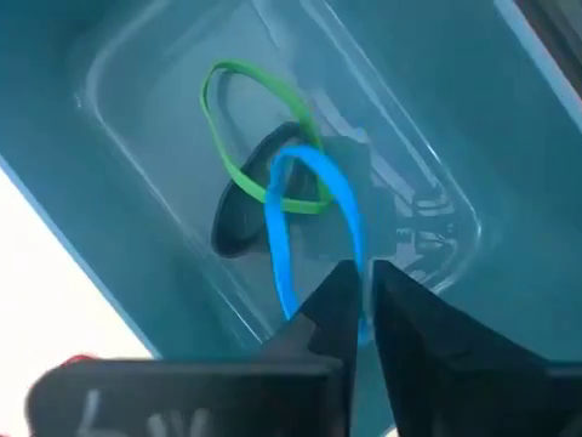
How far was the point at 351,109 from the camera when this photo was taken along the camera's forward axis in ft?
0.53

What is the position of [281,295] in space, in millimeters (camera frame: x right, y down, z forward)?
(-4, 33, 170)

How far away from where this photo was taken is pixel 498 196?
145 millimetres

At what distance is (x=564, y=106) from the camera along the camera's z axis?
8.9cm

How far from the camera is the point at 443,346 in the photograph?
6.0 centimetres

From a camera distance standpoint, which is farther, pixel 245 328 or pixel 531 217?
pixel 245 328

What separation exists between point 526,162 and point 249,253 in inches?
4.42

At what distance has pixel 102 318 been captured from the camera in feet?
0.63

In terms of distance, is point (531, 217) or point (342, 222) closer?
point (531, 217)

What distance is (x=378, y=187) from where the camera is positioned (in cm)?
16.3

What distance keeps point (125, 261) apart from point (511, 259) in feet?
0.46

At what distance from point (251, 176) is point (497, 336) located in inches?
4.72

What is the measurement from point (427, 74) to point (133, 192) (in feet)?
0.42

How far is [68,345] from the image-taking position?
19.5 cm

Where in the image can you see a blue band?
[294, 231]

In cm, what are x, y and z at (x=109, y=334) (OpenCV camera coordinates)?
(-8.5, 5.5, 19.2)

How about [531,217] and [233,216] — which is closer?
[531,217]

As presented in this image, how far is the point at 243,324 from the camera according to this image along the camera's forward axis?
6.89 inches
